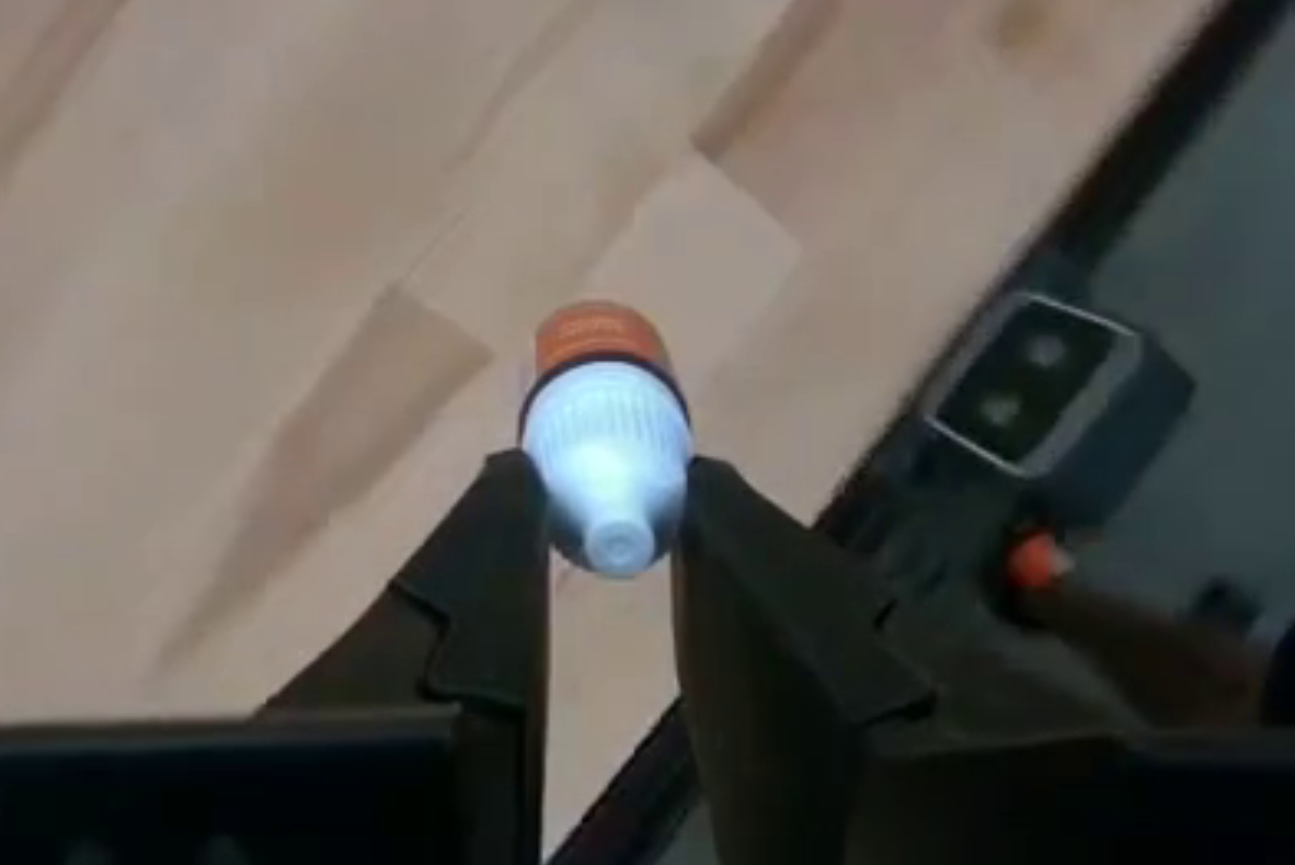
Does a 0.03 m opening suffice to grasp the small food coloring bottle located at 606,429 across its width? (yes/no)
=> Yes.
